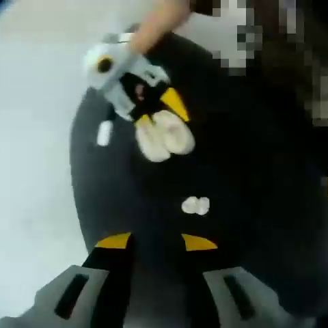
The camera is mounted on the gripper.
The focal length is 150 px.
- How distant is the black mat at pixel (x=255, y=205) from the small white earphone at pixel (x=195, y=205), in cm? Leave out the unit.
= 6.9
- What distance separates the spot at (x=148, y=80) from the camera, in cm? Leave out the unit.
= 17.7
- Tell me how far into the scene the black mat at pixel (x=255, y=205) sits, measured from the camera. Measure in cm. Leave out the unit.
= 11.6
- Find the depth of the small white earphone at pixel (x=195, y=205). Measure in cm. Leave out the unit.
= 16.0
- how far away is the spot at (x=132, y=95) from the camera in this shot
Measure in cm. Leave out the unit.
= 18.9
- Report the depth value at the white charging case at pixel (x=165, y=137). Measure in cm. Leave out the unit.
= 15.7
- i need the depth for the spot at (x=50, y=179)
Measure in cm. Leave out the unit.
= 50.4
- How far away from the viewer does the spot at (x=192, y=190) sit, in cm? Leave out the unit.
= 16.6
